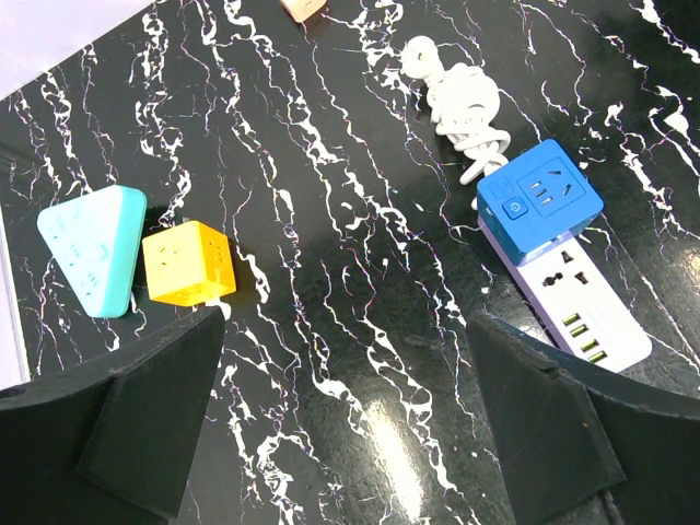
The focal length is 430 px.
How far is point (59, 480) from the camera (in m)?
0.067
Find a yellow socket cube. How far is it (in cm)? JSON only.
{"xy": [188, 256], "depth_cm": 37.5}
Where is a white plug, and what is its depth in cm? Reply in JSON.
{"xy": [582, 312], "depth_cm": 31.1}
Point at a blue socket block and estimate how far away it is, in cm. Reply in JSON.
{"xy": [91, 232], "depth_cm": 43.5}
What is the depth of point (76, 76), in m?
0.545
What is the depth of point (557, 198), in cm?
27.2
